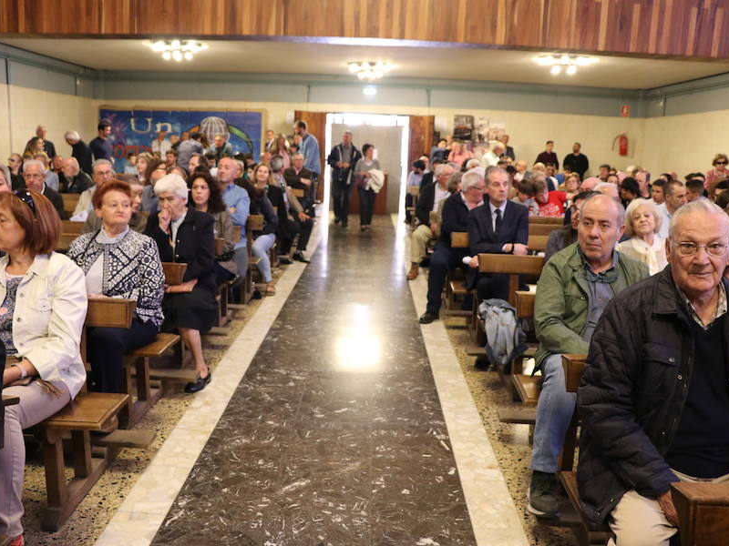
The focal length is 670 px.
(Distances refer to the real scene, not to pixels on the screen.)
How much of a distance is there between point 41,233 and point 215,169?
458 centimetres

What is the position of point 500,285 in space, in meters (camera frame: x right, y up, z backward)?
(0.97, -0.09, -4.77)

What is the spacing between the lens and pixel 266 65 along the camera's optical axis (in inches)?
552

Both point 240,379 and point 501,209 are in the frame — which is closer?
point 240,379

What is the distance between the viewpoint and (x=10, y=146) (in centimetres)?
1230

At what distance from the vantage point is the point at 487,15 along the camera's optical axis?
5.90 metres

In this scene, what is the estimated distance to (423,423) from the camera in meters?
3.58

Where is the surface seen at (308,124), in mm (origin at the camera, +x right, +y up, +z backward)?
(-1294, 3436, -15403)

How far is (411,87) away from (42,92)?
785 centimetres

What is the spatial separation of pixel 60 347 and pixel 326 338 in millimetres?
2664

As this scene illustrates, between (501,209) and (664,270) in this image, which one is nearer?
(664,270)

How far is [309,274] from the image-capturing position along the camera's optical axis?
7401 millimetres

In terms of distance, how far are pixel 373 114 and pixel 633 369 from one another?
565 inches

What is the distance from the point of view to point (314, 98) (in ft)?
51.2

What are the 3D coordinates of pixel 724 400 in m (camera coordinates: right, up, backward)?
(1.01, -0.36, -1.88)

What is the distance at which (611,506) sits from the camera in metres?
1.92

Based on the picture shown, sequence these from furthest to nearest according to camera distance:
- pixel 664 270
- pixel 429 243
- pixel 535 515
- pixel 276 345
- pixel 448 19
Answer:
pixel 429 243, pixel 448 19, pixel 276 345, pixel 535 515, pixel 664 270

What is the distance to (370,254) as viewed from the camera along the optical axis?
8891 millimetres

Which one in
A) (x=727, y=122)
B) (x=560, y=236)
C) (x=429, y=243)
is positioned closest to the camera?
(x=560, y=236)

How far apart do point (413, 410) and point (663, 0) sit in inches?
178

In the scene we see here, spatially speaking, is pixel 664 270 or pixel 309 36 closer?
pixel 664 270

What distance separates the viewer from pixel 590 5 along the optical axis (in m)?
5.89

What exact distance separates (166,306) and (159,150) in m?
10.0
